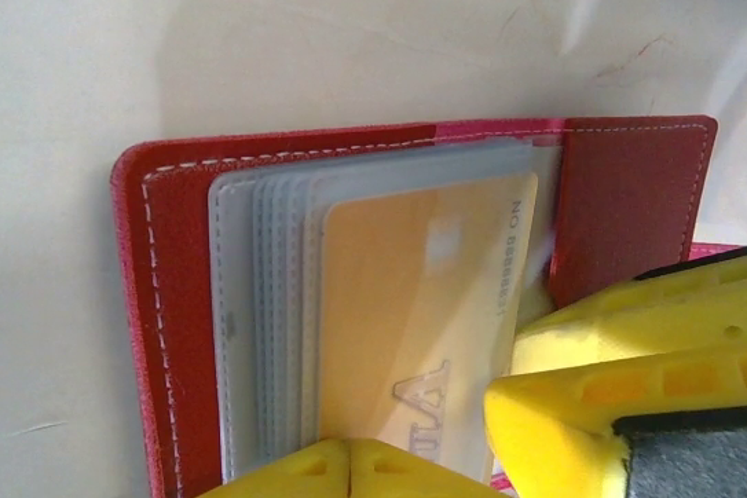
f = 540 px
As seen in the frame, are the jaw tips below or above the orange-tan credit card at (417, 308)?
In the frame, the jaw tips are below the orange-tan credit card at (417, 308).
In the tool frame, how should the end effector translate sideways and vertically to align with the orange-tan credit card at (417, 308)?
It's 1.1 cm right and 2.5 cm up.
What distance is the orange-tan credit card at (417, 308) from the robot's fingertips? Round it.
Approximately 1 inch.
